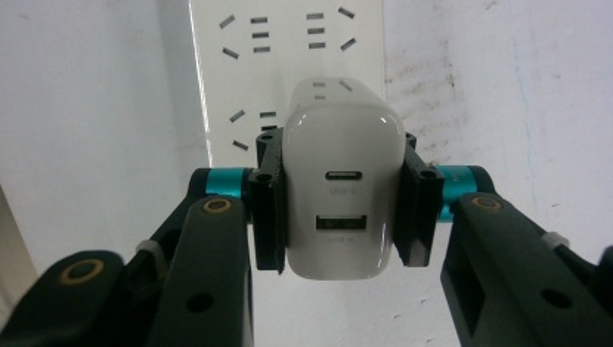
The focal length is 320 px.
the point at (578,225) range from camera (inches):
7.8
the point at (31,219) depth value (inches):
7.3
the point at (245,71) depth estimate (inches):
5.8
the point at (531,102) depth (from camera) (inches):
7.2
viewer distance to the point at (597,197) (inches):
7.7
distance between the point at (578,225) and the point at (245,71) (inches):
8.6
the point at (575,96) distance from viewpoint (inches):
7.3
